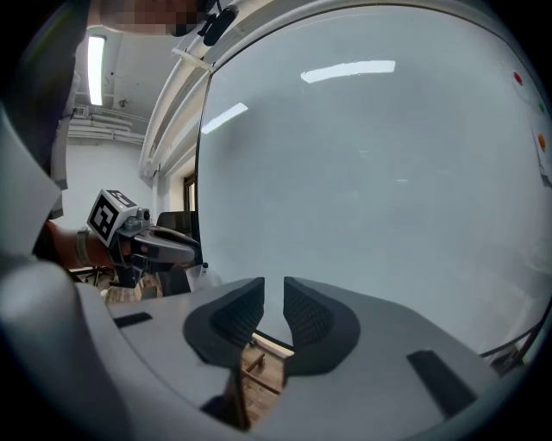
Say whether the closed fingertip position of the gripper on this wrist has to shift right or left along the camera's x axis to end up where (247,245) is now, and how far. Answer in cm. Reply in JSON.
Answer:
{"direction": "left", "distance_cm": 5.2}

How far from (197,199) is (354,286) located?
0.44 m

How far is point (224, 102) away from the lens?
288mm

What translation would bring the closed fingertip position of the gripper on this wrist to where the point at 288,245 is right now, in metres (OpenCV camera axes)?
(0.027, -0.003, 0.107)

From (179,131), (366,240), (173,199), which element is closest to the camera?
(366,240)

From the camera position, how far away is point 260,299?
0.304ft

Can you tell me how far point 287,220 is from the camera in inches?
8.33

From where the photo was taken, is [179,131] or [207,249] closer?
[207,249]

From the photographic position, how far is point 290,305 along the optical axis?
3.78 inches

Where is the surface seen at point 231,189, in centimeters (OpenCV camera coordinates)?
(-10.0, -6.1, 28.0)

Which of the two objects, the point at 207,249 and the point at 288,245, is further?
the point at 207,249

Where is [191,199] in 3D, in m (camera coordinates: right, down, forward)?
(-1.506, -0.303, 2.077)

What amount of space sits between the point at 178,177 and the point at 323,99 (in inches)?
104.44

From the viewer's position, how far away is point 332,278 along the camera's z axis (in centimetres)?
17.7

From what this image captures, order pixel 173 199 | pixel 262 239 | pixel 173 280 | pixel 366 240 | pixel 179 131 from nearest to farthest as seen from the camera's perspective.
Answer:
pixel 366 240, pixel 262 239, pixel 173 280, pixel 179 131, pixel 173 199

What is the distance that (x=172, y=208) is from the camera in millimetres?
1953

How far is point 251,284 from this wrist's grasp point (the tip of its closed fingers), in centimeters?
2.0

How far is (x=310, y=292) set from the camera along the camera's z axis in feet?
0.26

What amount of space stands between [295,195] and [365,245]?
0.12m

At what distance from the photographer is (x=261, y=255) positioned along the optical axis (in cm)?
24.6

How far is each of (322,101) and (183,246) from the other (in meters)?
0.33

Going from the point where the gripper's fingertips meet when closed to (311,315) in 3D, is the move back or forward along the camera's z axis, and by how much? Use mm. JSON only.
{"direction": "back", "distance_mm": 36}

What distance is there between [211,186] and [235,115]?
19.1 cm

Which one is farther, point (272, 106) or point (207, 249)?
point (207, 249)

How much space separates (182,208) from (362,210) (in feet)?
8.78

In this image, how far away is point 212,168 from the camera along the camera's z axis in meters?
0.32

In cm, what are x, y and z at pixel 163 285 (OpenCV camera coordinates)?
(-84.3, 51.8, 72.1)
